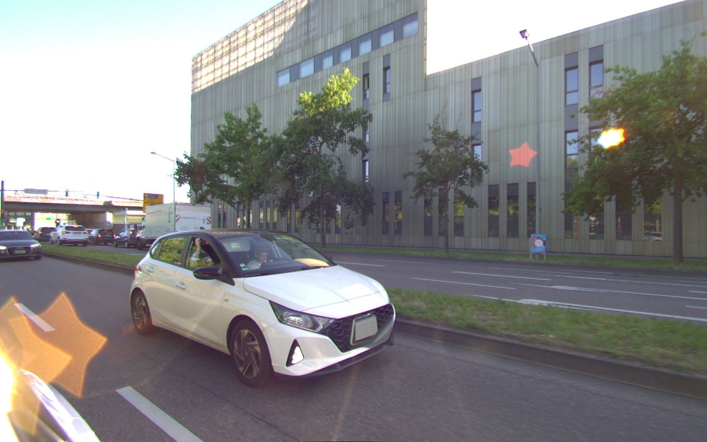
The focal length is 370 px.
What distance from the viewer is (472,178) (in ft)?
72.0

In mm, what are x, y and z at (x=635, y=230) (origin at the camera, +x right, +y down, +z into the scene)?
(16359, 580, 20888)

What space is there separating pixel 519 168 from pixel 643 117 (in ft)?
37.9

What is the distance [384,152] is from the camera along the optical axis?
32.4 metres

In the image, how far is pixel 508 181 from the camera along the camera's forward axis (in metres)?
25.5

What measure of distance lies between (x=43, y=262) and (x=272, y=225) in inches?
1043

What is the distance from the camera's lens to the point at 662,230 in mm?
20173

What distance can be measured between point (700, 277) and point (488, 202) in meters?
14.5

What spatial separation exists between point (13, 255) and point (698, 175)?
105 feet

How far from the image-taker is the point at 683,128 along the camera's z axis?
12.7 m

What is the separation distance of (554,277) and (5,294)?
14.5 meters

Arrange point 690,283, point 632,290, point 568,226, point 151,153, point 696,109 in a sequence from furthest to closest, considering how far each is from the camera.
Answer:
point 151,153, point 568,226, point 696,109, point 690,283, point 632,290

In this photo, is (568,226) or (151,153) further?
(151,153)

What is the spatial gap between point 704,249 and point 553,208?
23.9ft

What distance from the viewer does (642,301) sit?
281 inches

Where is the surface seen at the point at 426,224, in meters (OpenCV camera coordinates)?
(6.33, 0.37, 29.56)

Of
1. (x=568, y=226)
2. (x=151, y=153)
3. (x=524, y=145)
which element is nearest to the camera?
(x=568, y=226)

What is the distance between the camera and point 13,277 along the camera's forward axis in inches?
454

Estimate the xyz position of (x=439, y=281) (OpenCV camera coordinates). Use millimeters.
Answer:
(2495, 1640, 10038)

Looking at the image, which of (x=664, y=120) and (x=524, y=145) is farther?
(x=524, y=145)

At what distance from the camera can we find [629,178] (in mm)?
17894

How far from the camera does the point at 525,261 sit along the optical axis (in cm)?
1714

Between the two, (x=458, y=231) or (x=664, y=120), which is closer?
(x=664, y=120)
